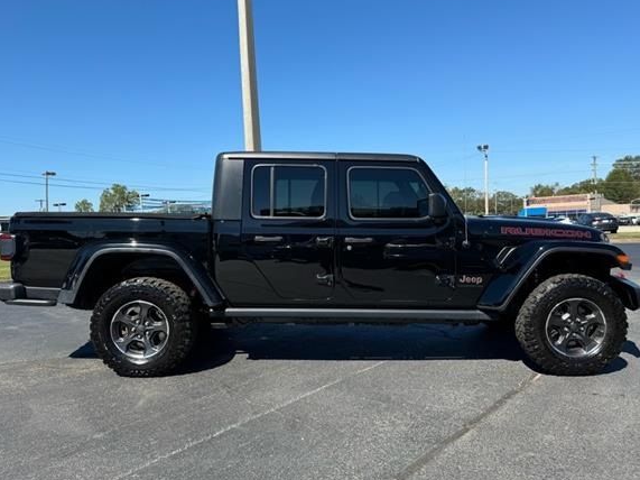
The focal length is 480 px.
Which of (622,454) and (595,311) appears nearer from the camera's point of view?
(622,454)

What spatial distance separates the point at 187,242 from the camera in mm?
4274

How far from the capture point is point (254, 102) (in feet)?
31.8

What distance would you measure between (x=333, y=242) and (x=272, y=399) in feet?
4.70

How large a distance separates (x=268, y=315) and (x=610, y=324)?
296 cm

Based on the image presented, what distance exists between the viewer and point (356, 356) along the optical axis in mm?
4737

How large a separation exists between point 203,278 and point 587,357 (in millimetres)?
3390

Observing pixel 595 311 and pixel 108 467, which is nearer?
pixel 108 467

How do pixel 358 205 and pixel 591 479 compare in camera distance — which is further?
pixel 358 205

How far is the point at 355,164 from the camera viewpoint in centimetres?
437

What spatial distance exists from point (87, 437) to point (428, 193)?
330cm

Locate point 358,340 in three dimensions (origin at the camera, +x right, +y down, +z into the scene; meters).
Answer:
(0.43, 1.13, 5.32)

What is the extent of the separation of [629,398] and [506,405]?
37.4 inches

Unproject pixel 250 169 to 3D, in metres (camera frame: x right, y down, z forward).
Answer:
(-0.64, -0.64, 4.39)

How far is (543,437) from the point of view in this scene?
295 centimetres

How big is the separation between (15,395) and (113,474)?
74.3 inches

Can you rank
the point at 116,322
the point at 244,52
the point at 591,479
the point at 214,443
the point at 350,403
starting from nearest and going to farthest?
the point at 591,479 < the point at 214,443 < the point at 350,403 < the point at 116,322 < the point at 244,52

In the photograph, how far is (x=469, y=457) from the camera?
274cm

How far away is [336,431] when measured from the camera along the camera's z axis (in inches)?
122

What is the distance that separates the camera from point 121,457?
2839 millimetres

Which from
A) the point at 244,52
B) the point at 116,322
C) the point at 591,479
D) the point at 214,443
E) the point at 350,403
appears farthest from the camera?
the point at 244,52

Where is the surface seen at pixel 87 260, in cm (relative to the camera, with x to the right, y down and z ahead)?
(-205, 18, 419)

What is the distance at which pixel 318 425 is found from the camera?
3.20 metres
